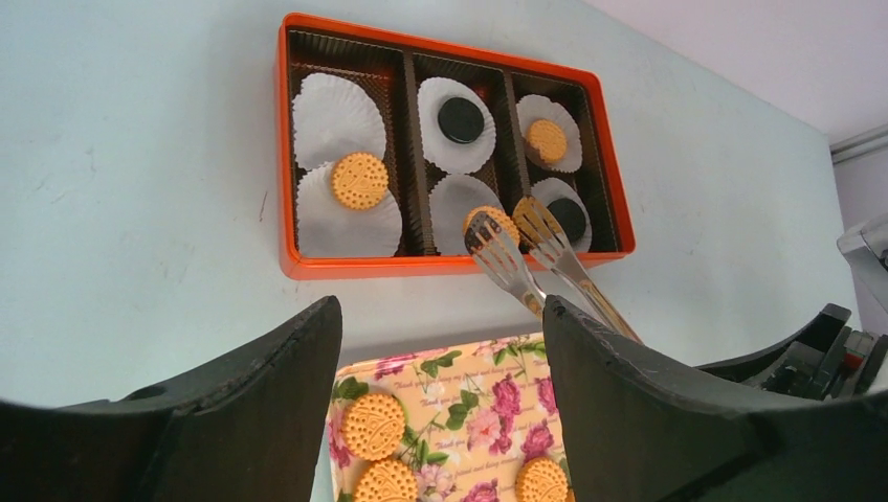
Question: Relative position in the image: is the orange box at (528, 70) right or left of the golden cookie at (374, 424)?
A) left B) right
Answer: B)

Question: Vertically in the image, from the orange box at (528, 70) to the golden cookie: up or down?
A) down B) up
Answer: A)

